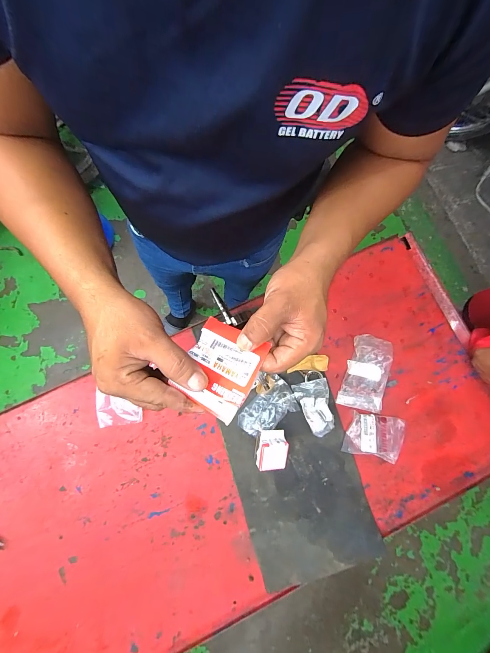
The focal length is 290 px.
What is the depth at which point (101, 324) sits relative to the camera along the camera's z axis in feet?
0.809

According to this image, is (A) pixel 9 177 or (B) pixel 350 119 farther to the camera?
(A) pixel 9 177

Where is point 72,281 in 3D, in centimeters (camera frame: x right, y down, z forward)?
(-15.9, -4.1, 26.3)

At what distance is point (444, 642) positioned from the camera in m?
1.115

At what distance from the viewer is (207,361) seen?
274 mm

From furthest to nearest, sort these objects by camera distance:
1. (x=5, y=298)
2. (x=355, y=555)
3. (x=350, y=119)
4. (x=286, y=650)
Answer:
(x=5, y=298) → (x=286, y=650) → (x=355, y=555) → (x=350, y=119)

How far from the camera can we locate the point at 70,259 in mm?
266

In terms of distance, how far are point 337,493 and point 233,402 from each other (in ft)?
1.642

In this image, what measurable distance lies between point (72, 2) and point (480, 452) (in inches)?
35.91

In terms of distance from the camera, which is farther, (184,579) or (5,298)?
(5,298)

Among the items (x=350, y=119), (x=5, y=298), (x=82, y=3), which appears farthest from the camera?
(x=5, y=298)

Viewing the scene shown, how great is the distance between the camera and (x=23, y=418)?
63.2cm

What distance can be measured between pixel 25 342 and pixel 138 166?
1.371 metres

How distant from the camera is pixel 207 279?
137.4 cm

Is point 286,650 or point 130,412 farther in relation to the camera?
point 286,650

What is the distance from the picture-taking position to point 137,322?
9.72 inches

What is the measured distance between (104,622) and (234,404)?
66.2 cm

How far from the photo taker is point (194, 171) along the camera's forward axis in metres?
0.280

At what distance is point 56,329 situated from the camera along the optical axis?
1324mm

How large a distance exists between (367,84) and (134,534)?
79.5cm

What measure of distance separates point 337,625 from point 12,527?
1.269 m

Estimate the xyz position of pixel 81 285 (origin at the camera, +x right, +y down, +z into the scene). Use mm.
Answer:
(-148, -37, 258)

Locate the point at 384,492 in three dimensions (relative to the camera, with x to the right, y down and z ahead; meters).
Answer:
(0.305, 0.362, 0.623)
